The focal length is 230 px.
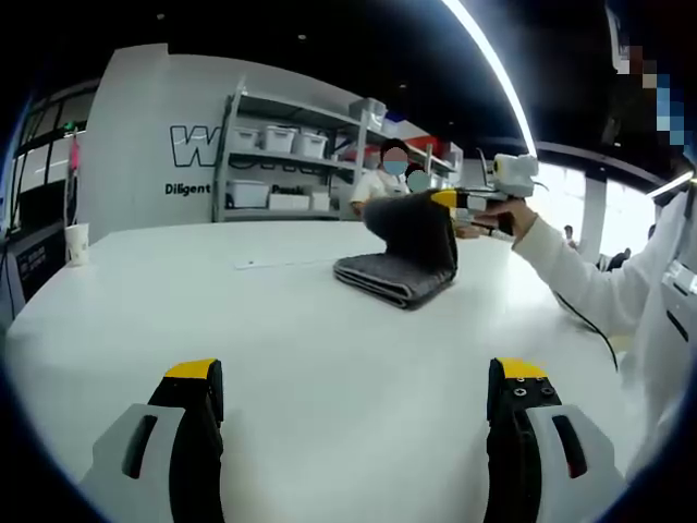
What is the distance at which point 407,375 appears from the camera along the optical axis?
0.576ft

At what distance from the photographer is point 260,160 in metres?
2.41

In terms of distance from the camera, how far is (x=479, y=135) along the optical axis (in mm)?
4023

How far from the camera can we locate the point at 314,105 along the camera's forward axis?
2606 mm

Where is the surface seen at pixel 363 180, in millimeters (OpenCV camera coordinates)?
(75, -619, 1671)

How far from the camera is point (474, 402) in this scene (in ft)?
0.46

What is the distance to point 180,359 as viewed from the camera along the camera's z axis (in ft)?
0.47

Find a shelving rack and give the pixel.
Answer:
(289, 158)

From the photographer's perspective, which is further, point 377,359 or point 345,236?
point 345,236

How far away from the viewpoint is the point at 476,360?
0.640 feet

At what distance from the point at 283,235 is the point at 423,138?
4.83 metres

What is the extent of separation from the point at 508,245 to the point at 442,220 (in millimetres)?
1323

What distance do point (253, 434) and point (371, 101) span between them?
3.31 m

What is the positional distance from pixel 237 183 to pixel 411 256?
6.969ft

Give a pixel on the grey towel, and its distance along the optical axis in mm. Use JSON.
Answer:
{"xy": [403, 262], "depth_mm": 419}

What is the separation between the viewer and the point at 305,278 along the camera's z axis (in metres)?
0.38

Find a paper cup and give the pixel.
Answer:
(76, 243)

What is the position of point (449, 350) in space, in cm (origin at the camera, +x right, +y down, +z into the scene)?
(10.0, 9.2, 21.3)

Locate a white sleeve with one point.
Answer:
(610,289)

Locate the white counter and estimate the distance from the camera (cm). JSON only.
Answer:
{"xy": [272, 327], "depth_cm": 22.4}

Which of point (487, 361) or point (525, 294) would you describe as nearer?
point (487, 361)

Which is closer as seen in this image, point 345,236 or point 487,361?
point 487,361
